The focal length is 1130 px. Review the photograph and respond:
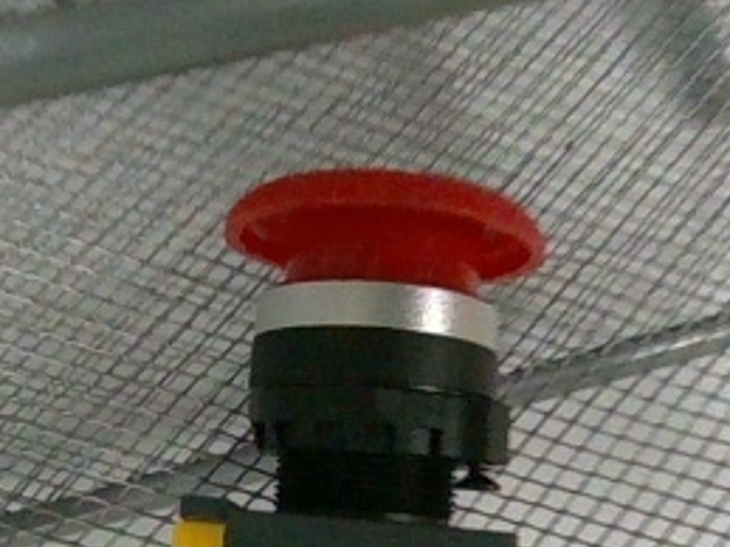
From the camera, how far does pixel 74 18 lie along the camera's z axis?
94 millimetres

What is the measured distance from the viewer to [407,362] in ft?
0.381

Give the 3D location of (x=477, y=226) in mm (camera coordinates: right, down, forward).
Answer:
(12, -5, 124)

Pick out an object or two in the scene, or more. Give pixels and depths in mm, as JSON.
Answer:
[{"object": "button", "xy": [365, 539], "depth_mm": 110}]

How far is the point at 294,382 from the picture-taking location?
118 mm

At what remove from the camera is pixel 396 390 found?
4.53 inches

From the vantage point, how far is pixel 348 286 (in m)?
0.120

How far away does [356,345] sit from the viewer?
0.117 metres

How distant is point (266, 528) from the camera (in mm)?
110

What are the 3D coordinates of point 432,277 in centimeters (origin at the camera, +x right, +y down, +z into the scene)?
(0.7, 0.1, 12.2)

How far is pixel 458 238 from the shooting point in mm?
124
